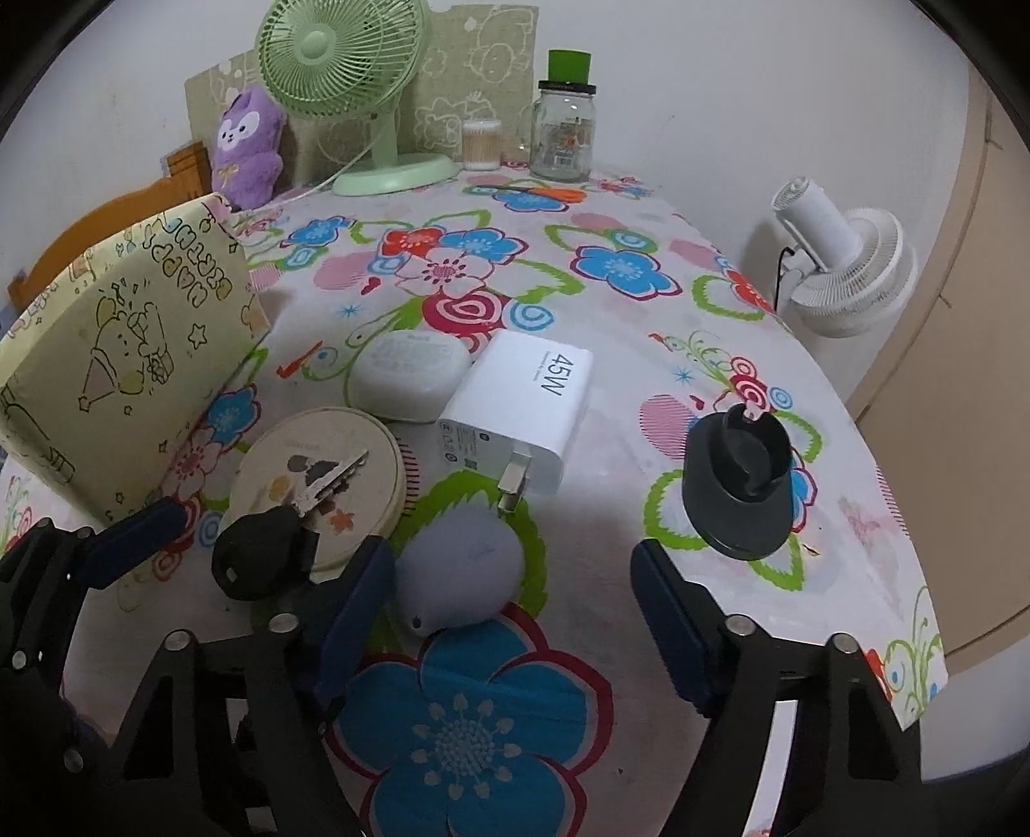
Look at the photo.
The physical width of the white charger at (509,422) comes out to 4 centimetres.
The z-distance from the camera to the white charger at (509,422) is 13 centimetres.
